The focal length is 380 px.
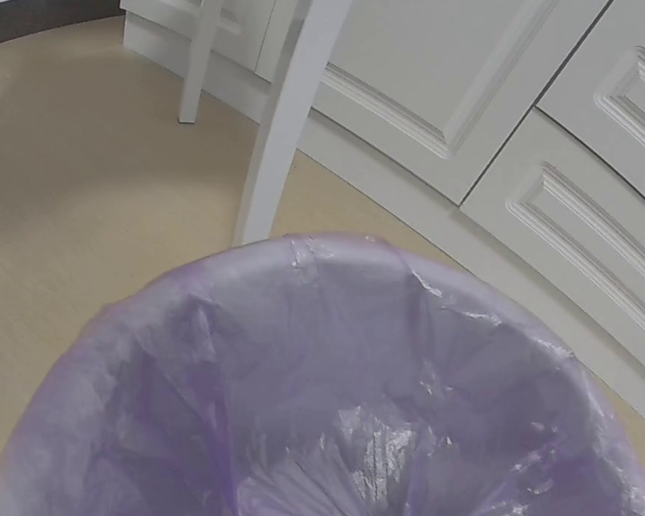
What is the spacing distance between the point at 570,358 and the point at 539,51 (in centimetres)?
41.5

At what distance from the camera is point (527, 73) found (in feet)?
1.386

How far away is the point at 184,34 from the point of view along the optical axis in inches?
27.05

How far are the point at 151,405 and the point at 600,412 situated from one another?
18.2 centimetres

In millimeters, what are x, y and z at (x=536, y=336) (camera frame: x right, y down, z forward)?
(97, 32, 155)

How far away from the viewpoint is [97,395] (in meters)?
0.089

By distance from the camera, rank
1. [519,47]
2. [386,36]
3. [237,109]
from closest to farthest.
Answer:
[519,47] → [386,36] → [237,109]

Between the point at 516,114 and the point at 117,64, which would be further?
the point at 117,64

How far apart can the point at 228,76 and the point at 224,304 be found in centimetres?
67.0

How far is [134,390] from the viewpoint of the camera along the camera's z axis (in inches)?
3.98

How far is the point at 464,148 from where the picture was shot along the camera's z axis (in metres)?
0.513

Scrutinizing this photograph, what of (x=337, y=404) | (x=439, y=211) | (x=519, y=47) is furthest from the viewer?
(x=439, y=211)

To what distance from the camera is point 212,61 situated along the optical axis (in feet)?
2.251

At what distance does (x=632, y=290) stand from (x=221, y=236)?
56.2 cm

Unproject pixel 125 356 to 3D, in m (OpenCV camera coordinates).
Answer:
(-0.055, 0.025, 0.099)

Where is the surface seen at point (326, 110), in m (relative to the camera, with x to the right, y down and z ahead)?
(0.003, -0.231, 0.605)

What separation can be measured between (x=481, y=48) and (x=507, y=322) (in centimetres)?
42.2

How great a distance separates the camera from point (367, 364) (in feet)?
0.584

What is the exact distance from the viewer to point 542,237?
49.8 centimetres

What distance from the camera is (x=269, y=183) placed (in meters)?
0.323

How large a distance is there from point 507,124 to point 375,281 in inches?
16.40

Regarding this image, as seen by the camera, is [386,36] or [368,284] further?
[386,36]

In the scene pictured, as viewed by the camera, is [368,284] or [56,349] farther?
[56,349]
